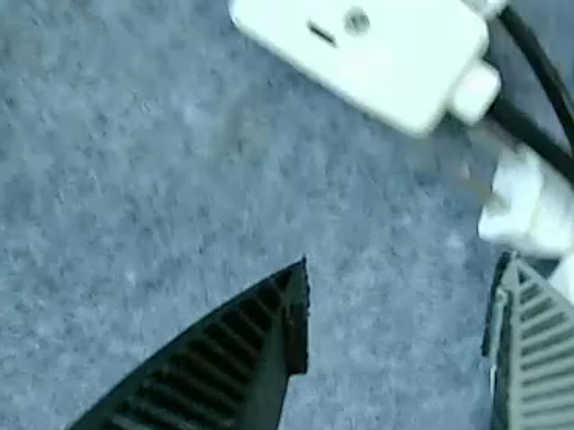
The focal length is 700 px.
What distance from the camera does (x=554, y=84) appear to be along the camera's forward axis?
0.155 m

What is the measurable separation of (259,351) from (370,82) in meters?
0.069

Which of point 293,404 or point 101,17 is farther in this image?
point 293,404

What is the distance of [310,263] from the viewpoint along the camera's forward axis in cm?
19.1

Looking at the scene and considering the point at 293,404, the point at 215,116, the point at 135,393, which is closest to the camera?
the point at 135,393

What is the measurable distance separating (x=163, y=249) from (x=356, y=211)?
55 mm

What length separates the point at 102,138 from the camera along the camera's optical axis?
7.28 inches

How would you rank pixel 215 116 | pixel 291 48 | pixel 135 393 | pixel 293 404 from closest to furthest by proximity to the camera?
pixel 135 393 < pixel 291 48 < pixel 215 116 < pixel 293 404

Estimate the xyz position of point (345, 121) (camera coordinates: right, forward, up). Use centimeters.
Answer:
(1.5, 17.2, 2.3)

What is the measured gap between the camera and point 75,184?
0.629ft

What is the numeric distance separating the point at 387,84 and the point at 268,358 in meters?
0.070

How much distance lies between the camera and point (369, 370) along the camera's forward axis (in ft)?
0.662

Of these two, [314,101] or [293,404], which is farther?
[293,404]

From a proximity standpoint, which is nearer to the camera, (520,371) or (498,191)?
(520,371)

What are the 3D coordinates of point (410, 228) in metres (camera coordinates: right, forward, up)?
(0.032, 0.181, -0.003)

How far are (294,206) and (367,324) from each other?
40 mm

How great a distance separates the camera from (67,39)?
0.175 metres

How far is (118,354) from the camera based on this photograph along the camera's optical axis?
213mm

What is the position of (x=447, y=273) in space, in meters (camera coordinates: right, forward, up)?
(0.043, 0.185, -0.016)

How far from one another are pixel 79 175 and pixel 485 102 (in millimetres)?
107

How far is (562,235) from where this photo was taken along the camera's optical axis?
0.165 metres

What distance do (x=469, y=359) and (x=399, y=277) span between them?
0.033 metres

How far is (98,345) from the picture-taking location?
0.213 m
